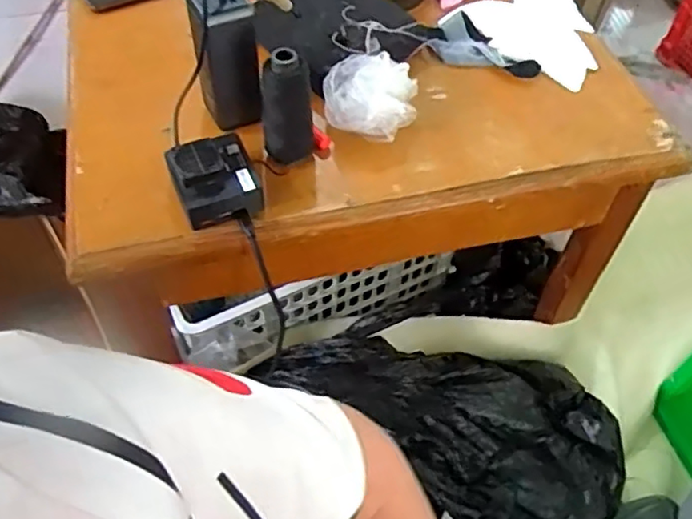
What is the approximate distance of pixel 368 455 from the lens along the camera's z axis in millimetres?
371

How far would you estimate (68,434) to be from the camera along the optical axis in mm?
209

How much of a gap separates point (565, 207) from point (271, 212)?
319 millimetres

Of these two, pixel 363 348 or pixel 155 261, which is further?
pixel 363 348

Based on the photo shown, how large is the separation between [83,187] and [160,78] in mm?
163

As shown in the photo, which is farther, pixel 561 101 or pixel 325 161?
pixel 561 101

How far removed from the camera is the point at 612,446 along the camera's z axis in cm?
87.7

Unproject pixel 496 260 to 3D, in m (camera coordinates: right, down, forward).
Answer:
(0.265, 0.002, 1.106)

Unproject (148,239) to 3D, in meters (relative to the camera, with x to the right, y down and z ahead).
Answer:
(-0.176, -0.017, 0.559)

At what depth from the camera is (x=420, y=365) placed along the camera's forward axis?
0.812m

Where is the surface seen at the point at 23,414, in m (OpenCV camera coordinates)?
(-0.103, 0.050, 0.201)

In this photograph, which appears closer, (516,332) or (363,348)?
(363,348)

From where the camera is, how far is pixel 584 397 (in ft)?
3.005

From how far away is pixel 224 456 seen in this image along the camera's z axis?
0.908 feet

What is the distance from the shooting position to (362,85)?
0.618 metres

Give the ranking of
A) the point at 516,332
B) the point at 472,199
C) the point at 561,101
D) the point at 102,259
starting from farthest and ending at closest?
the point at 516,332, the point at 561,101, the point at 472,199, the point at 102,259

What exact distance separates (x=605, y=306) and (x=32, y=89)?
1.536 m

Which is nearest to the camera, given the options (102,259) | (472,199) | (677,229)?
(102,259)

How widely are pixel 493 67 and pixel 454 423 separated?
1.451ft

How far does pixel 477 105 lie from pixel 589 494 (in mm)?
549

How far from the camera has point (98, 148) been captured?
2.092ft

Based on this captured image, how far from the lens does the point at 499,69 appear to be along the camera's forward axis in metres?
0.708

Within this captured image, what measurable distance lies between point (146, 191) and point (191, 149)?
0.247ft
